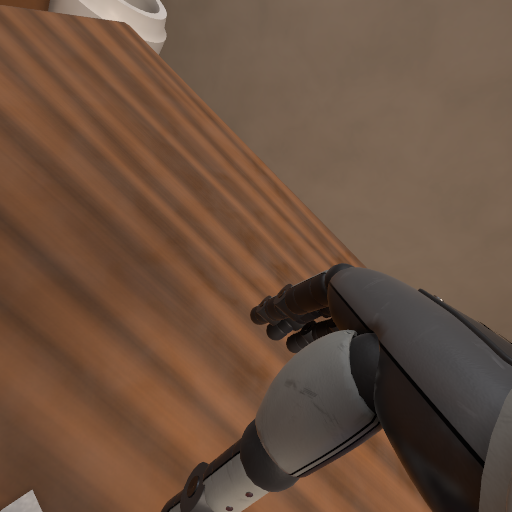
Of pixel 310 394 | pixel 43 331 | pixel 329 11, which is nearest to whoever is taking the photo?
pixel 310 394

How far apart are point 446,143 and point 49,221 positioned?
1706mm

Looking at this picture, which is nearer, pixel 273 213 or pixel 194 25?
pixel 273 213

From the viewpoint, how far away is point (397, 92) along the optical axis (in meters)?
1.443

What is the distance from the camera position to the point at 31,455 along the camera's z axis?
0.173 m

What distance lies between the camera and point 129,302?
25.6 cm

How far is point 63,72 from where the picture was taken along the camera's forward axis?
356mm

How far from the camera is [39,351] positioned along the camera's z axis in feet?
0.659

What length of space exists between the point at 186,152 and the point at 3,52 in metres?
0.206

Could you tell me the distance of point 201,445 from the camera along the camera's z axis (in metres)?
0.231

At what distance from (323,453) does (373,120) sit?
172.8 centimetres

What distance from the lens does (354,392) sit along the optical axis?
6.9cm

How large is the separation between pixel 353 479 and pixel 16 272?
0.344m

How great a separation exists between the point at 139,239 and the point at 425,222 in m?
1.744

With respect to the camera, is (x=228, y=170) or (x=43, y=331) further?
(x=228, y=170)

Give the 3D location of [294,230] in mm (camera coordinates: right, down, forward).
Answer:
(61, -40, 486)

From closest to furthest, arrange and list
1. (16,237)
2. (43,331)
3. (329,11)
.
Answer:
(43,331) < (16,237) < (329,11)

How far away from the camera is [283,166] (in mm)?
1826

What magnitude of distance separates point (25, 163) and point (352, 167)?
164.4 cm

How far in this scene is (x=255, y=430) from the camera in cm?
8.6

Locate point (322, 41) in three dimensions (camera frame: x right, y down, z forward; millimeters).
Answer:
(313, -1010, 1452)

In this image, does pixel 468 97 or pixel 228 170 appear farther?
pixel 468 97

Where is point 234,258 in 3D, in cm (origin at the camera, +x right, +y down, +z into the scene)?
(-2.5, 0.3, 36.5)
